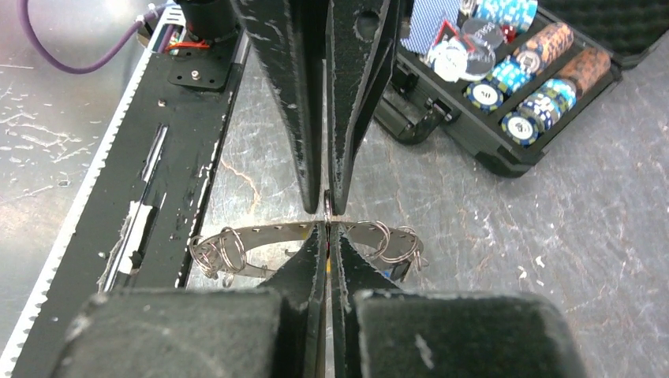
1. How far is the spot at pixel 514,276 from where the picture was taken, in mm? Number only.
341
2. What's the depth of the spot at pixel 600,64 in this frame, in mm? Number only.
384
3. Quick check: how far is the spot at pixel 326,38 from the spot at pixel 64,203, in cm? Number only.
36.2
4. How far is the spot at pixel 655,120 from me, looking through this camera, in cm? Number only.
44.0
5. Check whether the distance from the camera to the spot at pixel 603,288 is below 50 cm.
Yep.
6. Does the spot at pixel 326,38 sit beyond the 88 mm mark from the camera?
Yep.
